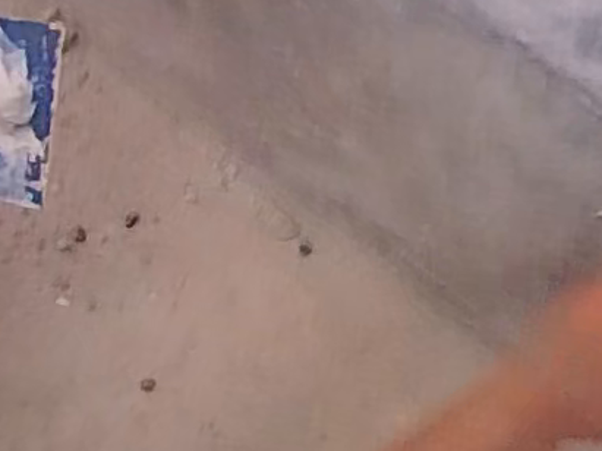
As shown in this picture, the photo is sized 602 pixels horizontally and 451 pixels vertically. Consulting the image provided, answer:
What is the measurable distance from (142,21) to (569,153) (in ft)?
1.270

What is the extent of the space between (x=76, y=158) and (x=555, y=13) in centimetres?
44.2

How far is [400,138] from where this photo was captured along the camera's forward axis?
47.9 cm

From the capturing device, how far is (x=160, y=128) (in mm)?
684

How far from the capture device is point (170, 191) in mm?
658

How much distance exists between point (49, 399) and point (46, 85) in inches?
8.96

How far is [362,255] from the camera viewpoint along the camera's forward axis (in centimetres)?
62.1

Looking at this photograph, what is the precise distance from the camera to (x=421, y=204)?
0.504 meters

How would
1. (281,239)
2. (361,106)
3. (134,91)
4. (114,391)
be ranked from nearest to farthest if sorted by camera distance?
(361,106) < (114,391) < (281,239) < (134,91)

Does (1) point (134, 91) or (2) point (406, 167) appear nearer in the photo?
(2) point (406, 167)

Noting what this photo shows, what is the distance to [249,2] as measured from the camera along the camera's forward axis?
505 millimetres

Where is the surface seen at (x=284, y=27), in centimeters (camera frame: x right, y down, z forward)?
(-1.0, -11.8, 49.3)

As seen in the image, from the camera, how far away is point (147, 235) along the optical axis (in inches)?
25.36

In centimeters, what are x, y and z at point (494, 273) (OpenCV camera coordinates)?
(11.5, 2.8, 48.8)

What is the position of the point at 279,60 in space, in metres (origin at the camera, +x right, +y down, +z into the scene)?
(-0.014, -0.103, 0.521)

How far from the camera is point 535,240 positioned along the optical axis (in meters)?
0.441

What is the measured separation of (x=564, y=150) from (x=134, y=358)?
1.126 feet

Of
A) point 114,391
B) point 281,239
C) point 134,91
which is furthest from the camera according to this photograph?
point 134,91

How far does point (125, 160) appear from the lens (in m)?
0.674

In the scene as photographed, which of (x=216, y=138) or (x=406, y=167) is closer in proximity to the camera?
(x=406, y=167)

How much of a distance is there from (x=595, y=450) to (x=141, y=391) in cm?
31.0

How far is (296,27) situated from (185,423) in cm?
27.6

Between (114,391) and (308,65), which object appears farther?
(114,391)
